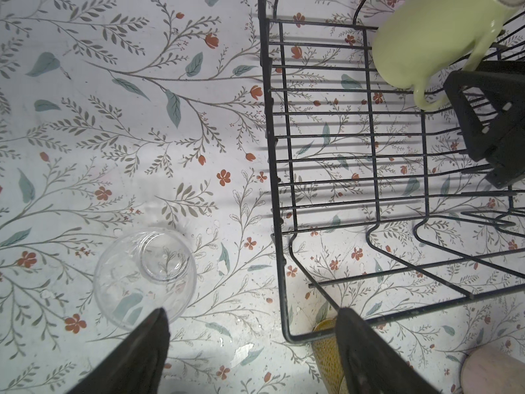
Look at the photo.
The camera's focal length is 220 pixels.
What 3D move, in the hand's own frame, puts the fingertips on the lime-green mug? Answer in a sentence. Relative to the jaws and in their own frame, the lime-green mug is 16.6 cm right, 12.4 cm up and 19.1 cm forward.
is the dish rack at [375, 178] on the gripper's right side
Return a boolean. True
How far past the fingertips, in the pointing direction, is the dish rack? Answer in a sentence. The approach-axis offset between the TCP and the dish rack is 17.7 cm.
